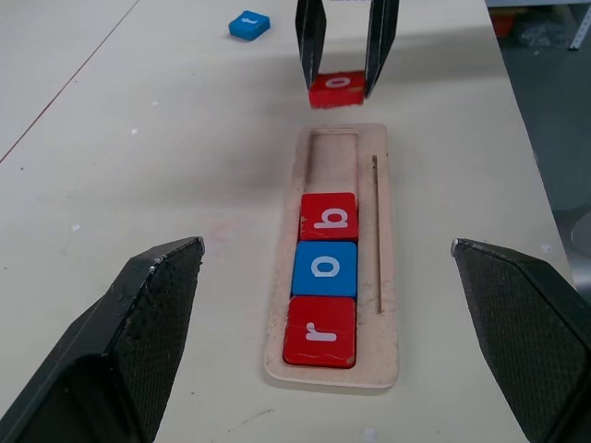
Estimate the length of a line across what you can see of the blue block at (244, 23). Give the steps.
Real size ≈ 3.2 cm
Endpoints: (233, 20), (265, 31)
Size in pixels = √((265 − 233)² + (31 − 20)²) = 34 px
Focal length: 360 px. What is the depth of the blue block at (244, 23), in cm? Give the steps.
Depth = focal length × real size / size in pixels = 360 × 3.2 / 34 = 33.9 cm
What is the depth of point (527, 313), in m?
0.069
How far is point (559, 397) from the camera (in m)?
0.061
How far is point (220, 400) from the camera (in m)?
0.153
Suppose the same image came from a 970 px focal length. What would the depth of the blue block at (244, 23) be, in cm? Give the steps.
Depth = focal length × real size / size in pixels = 970 × 3.2 / 34 = 91.3 cm
